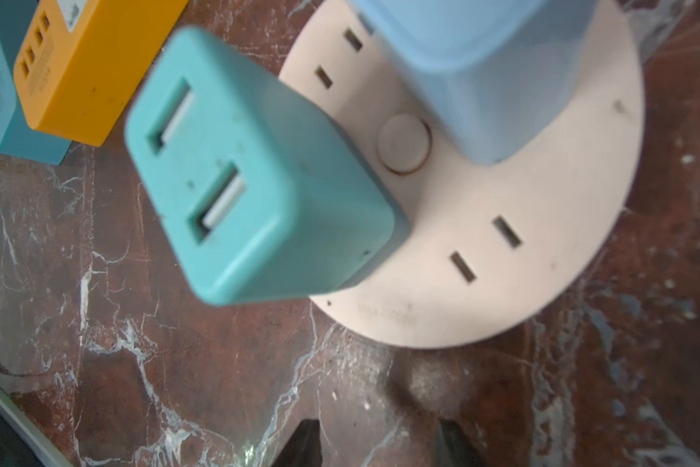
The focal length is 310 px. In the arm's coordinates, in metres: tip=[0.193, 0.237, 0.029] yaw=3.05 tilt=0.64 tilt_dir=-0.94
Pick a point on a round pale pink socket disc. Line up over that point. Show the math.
Round pale pink socket disc: at (542, 206)
Where the gripper would land: (404, 403)
Gap right in the image ~ 0.044 m
Gap up in the image ~ 0.061 m
Image right, in the arm's axes = (cos(yaw), sin(yaw)) = (cos(3.05), sin(3.05)) = (-0.996, 0.091)
Image up, in the arm's axes = (-sin(yaw), cos(yaw)) = (-0.091, -0.996)
Move = gap right * image right + gap up * image up = 0.044 * (-0.996, 0.091) + 0.061 * (-0.091, -0.996) = (-0.049, -0.057) m
Goal = tip + move = (0.193, 0.237) + (-0.049, -0.057) = (0.144, 0.180) m
Length of the move = sqrt((-0.049)**2 + (-0.057)**2) = 0.075 m
Lined up before moving (within 0.02 m)? 0.075 >= 0.02, so no
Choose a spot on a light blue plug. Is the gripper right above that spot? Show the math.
Light blue plug: at (471, 56)
Where the gripper would land: (404, 403)
Gap right in the image ~ 0.035 m
Gap up in the image ~ 0.072 m
Image right, in the arm's axes = (cos(yaw), sin(yaw)) = (cos(3.05), sin(3.05)) = (-0.996, 0.091)
Image up, in the arm's axes = (-sin(yaw), cos(yaw)) = (-0.091, -0.996)
Move = gap right * image right + gap up * image up = 0.035 * (-0.996, 0.091) + 0.072 * (-0.091, -0.996) = (-0.041, -0.069) m
Goal = tip + move = (0.193, 0.237) + (-0.041, -0.069) = (0.152, 0.168) m
Length of the move = sqrt((-0.041)**2 + (-0.069)**2) = 0.080 m
Lined up (within 0.02 m)? 0.080 >= 0.02, so no
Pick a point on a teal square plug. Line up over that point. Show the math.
Teal square plug: at (259, 177)
Where the gripper would land: (404, 403)
Gap right in the image ~ 0.006 m, after correcting for the viewing angle (in raw pixels, the point is left of the landing spot)
Gap up in the image ~ 0.061 m
Image right, in the arm's axes = (cos(yaw), sin(yaw)) = (cos(3.05), sin(3.05)) = (-0.996, 0.091)
Image up, in the arm's axes = (-sin(yaw), cos(yaw)) = (-0.091, -0.996)
Move = gap right * image right + gap up * image up = 0.006 * (-0.996, 0.091) + 0.061 * (-0.091, -0.996) = (-0.012, -0.060) m
Goal = tip + move = (0.193, 0.237) + (-0.012, -0.060) = (0.181, 0.177) m
Length of the move = sqrt((-0.012)**2 + (-0.060)**2) = 0.061 m
Lined up before moving (within 0.02 m)? 0.061 >= 0.02, so no
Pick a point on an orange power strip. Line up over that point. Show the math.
Orange power strip: at (101, 46)
Where the gripper would land: (404, 403)
Gap right in the image ~ -0.157 m
Gap up in the image ~ 0.150 m
Image right, in the arm's axes = (cos(yaw), sin(yaw)) = (cos(3.05), sin(3.05)) = (-0.996, 0.091)
Image up, in the arm's axes = (-sin(yaw), cos(yaw)) = (-0.091, -0.996)
Move = gap right * image right + gap up * image up = -0.157 * (-0.996, 0.091) + 0.150 * (-0.091, -0.996) = (0.143, -0.164) m
Goal = tip + move = (0.193, 0.237) + (0.143, -0.164) = (0.336, 0.073) m
Length of the move = sqrt(0.143**2 + (-0.164)**2) = 0.218 m
Lined up before moving (within 0.02 m)? 0.218 >= 0.02, so no
